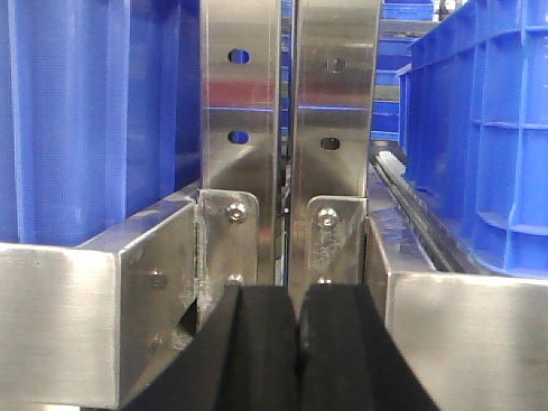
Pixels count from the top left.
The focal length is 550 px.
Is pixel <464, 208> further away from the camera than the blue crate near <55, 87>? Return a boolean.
true

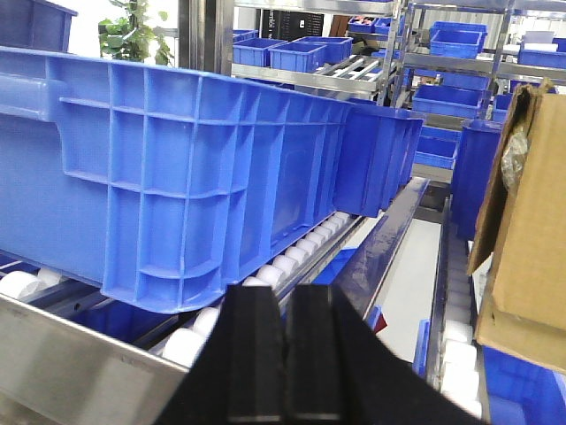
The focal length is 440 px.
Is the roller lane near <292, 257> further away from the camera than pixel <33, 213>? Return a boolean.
true

